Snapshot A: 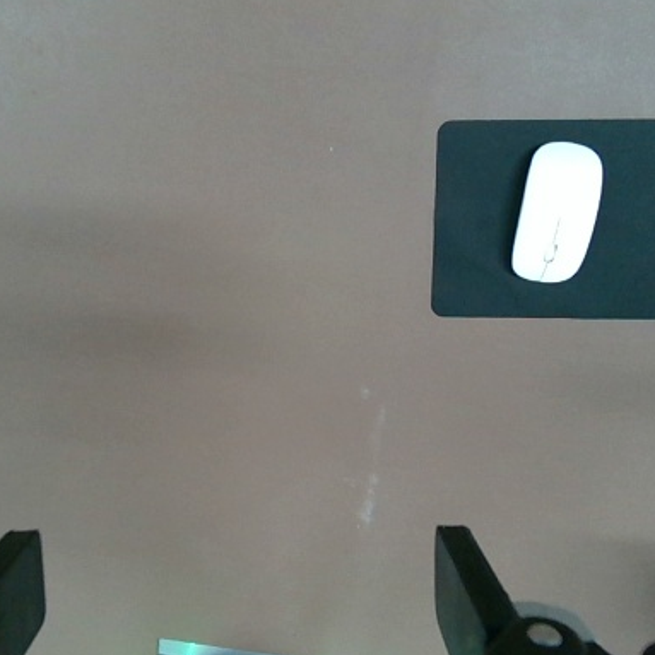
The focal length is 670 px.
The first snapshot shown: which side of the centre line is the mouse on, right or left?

Right.

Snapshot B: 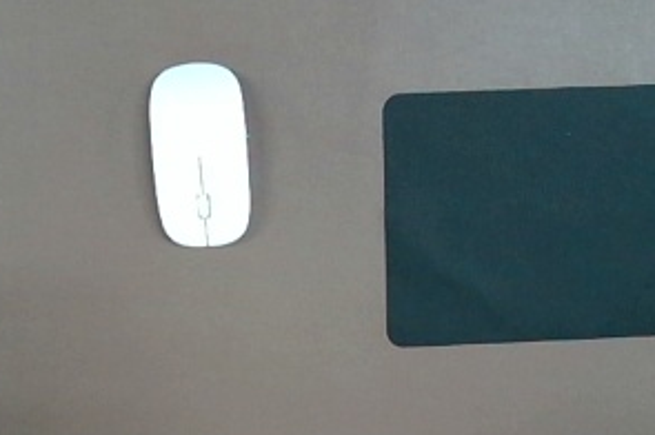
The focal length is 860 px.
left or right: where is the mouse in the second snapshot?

Left.

